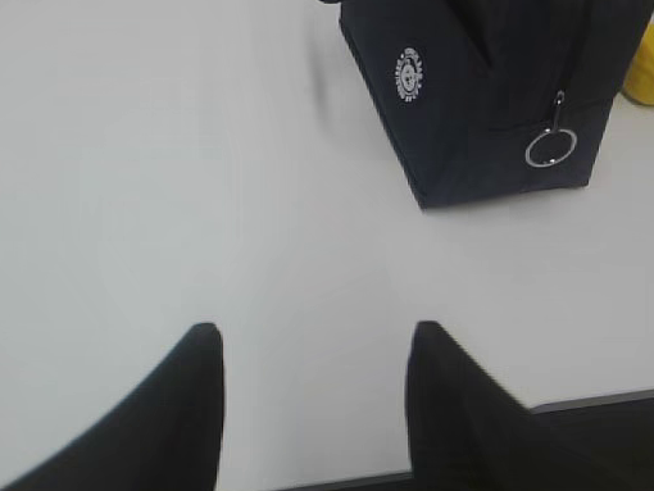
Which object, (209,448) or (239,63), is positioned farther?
(239,63)

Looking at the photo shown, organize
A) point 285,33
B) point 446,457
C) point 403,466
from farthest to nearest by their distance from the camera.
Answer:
1. point 285,33
2. point 403,466
3. point 446,457

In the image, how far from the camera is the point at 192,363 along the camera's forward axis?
3.96 inches

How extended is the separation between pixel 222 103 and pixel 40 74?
0.126 metres

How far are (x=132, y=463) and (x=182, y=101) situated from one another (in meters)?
0.364

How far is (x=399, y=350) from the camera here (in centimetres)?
33.9

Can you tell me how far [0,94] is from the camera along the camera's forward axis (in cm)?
40.5

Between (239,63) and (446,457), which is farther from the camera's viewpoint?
(239,63)

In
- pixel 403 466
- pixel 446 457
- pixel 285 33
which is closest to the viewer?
pixel 446 457

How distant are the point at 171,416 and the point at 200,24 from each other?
40.3 centimetres

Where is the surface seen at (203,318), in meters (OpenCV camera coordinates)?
(-0.067, 0.039, 0.341)

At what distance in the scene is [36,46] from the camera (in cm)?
42.4

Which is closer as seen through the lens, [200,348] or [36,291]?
[200,348]

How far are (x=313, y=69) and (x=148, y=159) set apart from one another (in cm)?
12.9

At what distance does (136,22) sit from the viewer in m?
0.439

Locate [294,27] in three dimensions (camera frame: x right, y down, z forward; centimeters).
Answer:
(-2.3, -15.7, 44.4)

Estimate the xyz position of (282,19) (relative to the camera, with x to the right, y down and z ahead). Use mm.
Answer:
(-32, -163, 446)

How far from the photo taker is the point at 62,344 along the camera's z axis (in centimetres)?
34.0

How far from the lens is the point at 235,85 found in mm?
418

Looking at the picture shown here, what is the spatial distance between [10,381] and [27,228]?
0.290 ft

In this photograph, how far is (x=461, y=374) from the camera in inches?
3.85

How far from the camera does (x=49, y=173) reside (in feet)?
1.256

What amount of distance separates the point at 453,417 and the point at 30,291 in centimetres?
31.9
